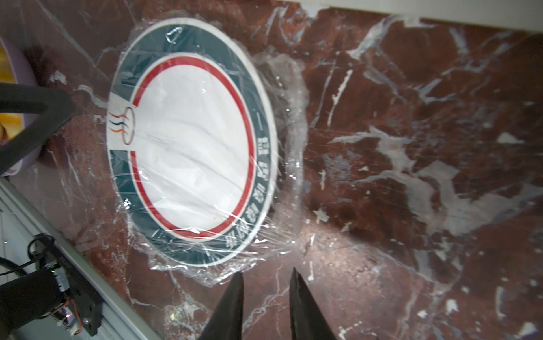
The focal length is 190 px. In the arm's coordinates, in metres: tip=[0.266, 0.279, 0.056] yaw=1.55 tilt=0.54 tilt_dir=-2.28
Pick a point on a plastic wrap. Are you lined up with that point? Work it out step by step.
Plastic wrap: pixel (208, 125)
Spot straight below the gripper: (295, 236)
Offset right in the picture ≈ -0.071 m
Offset up in the picture ≈ 0.077 m
Picture right, in the arm's axes = (cos(yaw), sin(yaw)) = (cos(1.55), sin(1.55)) = (0.021, 1.000)
Picture up, in the arm's axes = (-sin(yaw), cos(yaw)) = (-1.000, 0.021)
Move = offset right × picture right + offset up × picture up = -0.071 × (0.021, 1.000) + 0.077 × (-1.000, 0.021) = (-0.078, -0.069) m
New position = tip + move = (0.266, 0.279) + (-0.078, -0.069) = (0.188, 0.210) m
Length of the move = √((-0.078)² + (-0.069)²) = 0.104 m
Lined up (within 0.02 m)? 0.104 ≥ 0.02, so no
